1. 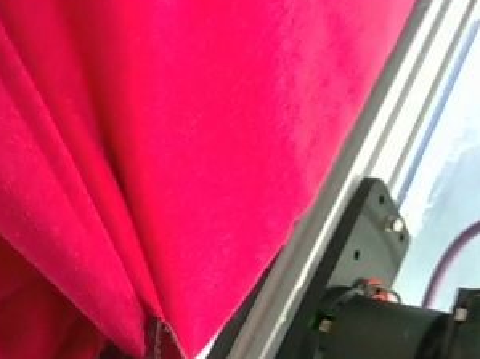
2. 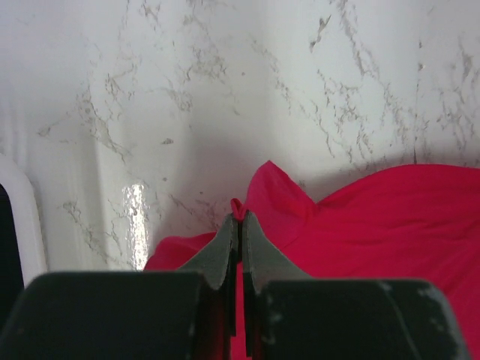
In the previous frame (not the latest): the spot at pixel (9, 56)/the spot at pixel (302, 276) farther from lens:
the spot at pixel (302, 276)
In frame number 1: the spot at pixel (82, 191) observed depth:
12.5 cm
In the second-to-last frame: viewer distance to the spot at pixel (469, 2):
49.9 cm
